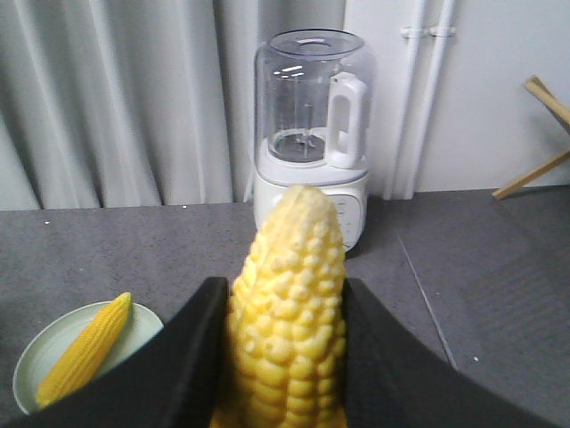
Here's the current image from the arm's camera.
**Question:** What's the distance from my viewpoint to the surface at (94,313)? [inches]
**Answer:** The depth is 27 in.

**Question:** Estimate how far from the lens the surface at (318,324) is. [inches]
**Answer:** Depth: 4 in.

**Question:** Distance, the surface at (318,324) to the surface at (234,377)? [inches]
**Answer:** Looks like 1 in.

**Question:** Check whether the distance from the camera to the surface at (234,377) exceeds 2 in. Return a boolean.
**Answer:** True

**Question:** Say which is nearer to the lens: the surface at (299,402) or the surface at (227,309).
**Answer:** It looks like the surface at (299,402) is nearer.

